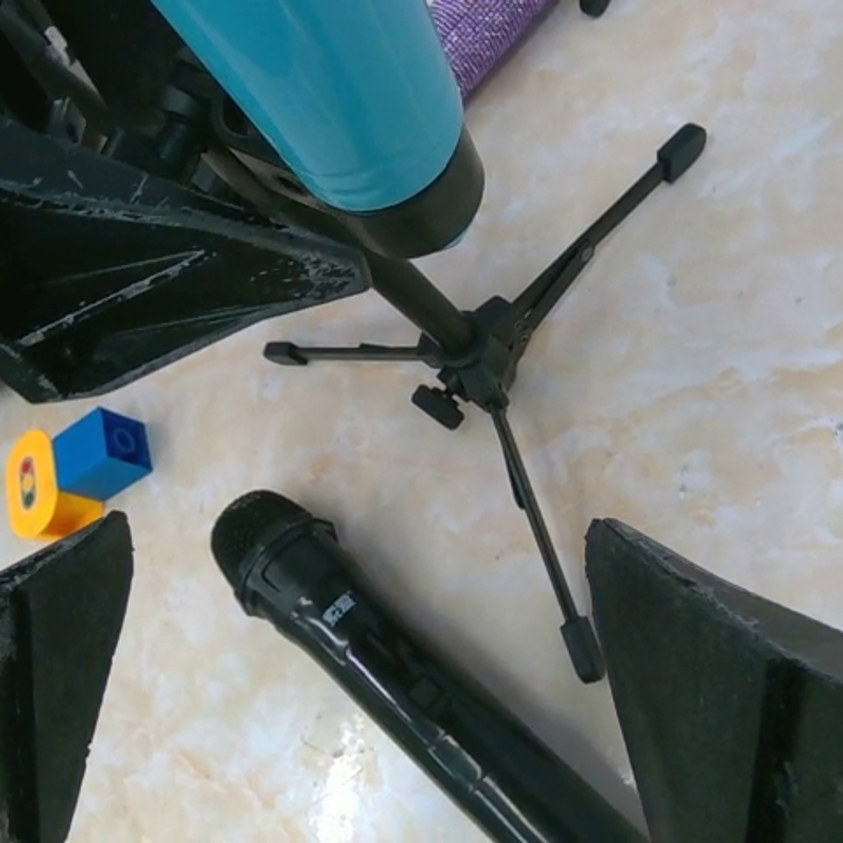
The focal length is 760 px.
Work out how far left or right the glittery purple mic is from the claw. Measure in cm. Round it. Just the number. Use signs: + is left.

-5

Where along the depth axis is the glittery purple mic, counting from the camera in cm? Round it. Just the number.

34

